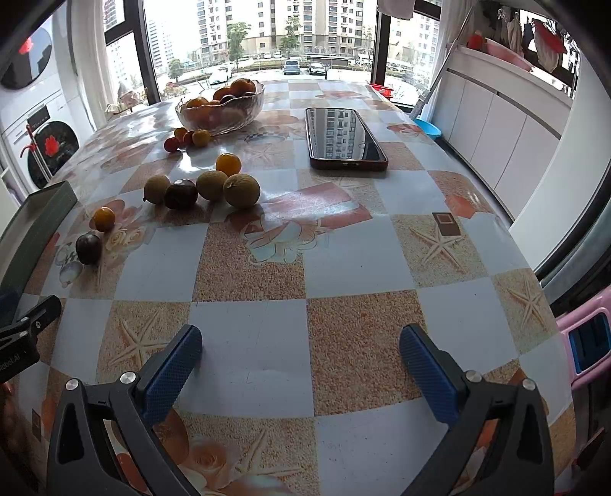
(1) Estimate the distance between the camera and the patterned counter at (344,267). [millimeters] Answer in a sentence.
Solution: I'd estimate 138 millimetres.
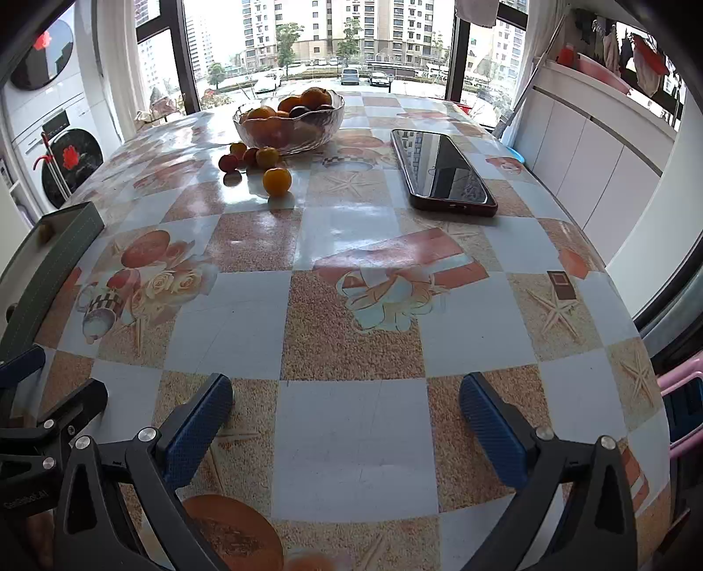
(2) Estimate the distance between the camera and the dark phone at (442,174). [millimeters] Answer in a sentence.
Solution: I'd estimate 208 millimetres.
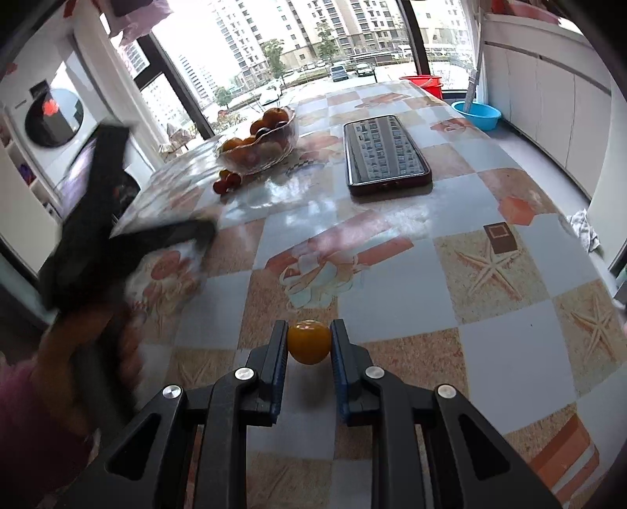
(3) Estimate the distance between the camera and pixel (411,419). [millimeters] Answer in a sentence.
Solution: I'd estimate 53 millimetres.
